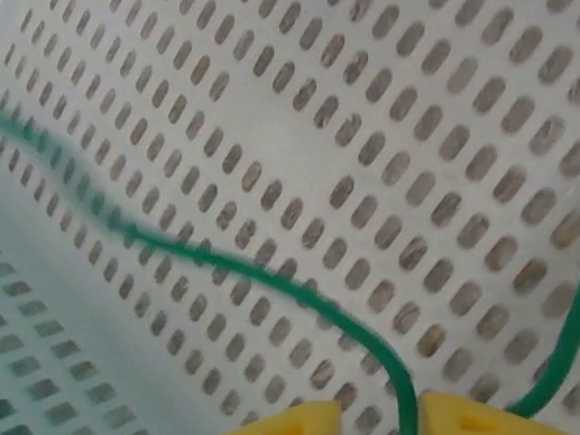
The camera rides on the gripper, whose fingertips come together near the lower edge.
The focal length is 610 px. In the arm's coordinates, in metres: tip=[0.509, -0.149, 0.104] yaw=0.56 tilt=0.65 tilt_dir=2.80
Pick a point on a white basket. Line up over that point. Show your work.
White basket: at (276, 22)
Where the gripper would land: (504, 339)
Gap right in the picture ≈ -0.068 m
Gap up in the picture ≈ 0.096 m
Picture right, in the arm's axes = (cos(yaw), sin(yaw)) = (cos(0.56), sin(0.56)) = (0.847, 0.531)
Picture up, in the arm's axes = (-sin(yaw), cos(yaw)) = (-0.531, 0.847)
Move = gap right × picture right + gap up × picture up = -0.068 × (0.847, 0.531) + 0.096 × (-0.531, 0.847) = (-0.109, 0.045) m
New position = tip + move = (0.509, -0.149) + (-0.109, 0.045) = (0.400, -0.104) m
Length of the move = √((-0.109)² + 0.045²) = 0.118 m
Lined up to begin with (within 0.02 m)? 0.118 ≥ 0.02, so no
